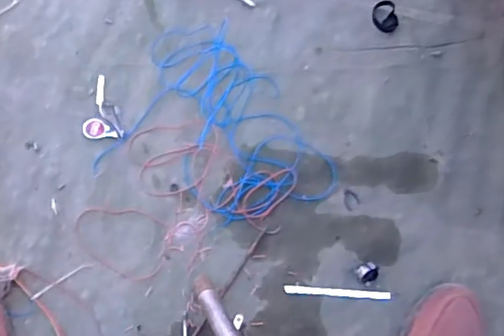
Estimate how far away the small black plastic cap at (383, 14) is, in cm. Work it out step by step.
Opposite edges: (385, 0), (385, 33)
Actual size ≈ 4.5 cm
Apparent size = 33 - 0 = 33 px
Focal length ≈ 550 px
Depth = focal length × actual size / apparent size = 550 × 4.5 / 33 = 75.0 cm
